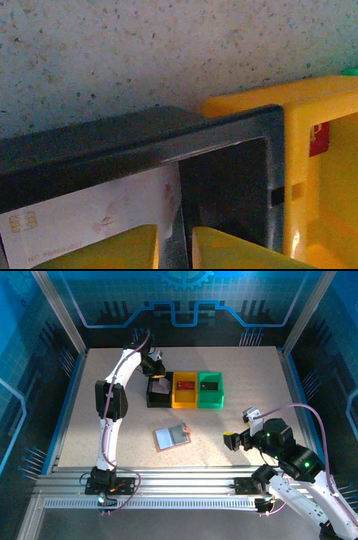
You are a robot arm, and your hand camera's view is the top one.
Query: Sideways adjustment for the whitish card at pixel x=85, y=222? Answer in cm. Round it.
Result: Estimate: 5 cm left.
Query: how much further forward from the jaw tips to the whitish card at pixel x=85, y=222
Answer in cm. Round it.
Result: 5 cm more.
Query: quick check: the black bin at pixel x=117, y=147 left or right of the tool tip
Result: That's left.
